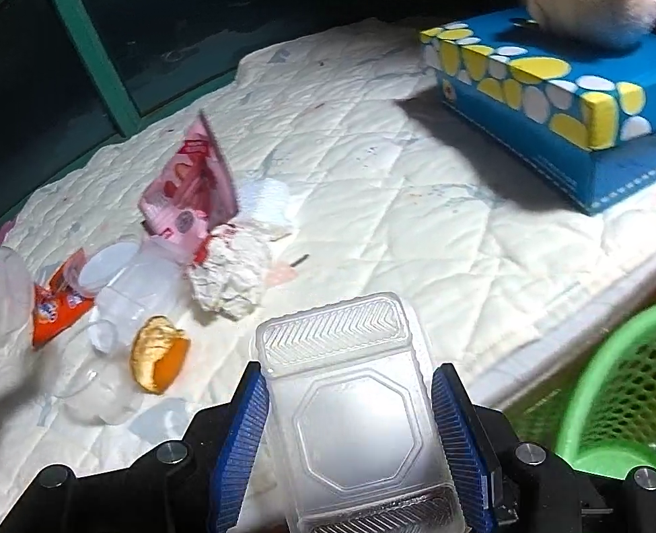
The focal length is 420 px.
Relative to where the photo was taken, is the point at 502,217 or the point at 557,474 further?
the point at 502,217

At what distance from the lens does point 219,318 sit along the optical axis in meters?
0.283

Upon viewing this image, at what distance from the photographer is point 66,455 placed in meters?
0.235

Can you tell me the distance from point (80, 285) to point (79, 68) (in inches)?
21.03

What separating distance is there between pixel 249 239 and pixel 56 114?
2.246 feet

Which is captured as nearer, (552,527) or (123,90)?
(552,527)

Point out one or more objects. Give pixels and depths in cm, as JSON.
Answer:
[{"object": "blue tissue box", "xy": [576, 101], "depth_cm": 18.4}, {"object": "pink packet", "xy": [191, 189], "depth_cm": 30.0}]

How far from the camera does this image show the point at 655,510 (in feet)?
0.155

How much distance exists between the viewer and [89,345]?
12.28 inches

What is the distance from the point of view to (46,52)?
0.578 metres

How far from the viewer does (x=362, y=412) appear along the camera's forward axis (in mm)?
106

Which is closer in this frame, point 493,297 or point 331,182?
point 493,297

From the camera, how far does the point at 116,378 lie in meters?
0.275

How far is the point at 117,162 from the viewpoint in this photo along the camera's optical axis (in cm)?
61.9

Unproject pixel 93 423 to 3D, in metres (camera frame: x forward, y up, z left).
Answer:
(0.249, -0.112, 0.170)

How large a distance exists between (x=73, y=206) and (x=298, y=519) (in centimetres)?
63.2

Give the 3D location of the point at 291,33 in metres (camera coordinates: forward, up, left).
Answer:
(0.741, 0.467, 0.078)

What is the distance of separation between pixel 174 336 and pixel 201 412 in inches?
7.06
